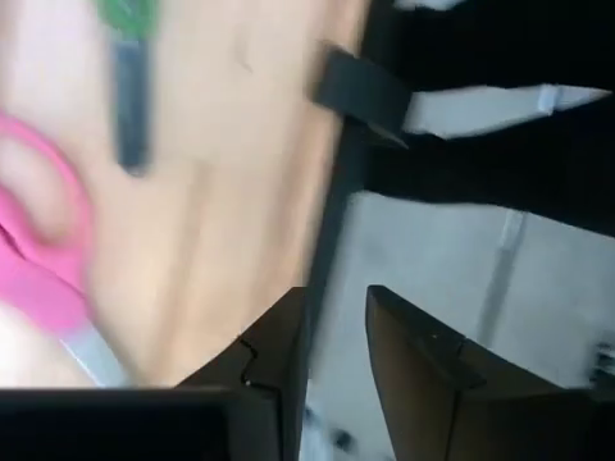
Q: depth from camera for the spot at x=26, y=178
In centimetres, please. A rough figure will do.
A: That's 14 centimetres.
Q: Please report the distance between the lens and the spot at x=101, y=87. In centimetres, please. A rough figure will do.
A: That's 15 centimetres.
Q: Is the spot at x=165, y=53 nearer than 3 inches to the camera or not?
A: nope
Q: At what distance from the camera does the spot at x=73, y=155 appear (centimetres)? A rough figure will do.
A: Looks like 15 centimetres.
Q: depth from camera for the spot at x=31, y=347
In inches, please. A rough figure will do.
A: Close to 6 inches.
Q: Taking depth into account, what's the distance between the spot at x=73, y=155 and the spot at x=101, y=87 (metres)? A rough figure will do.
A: It's about 0.03 metres.
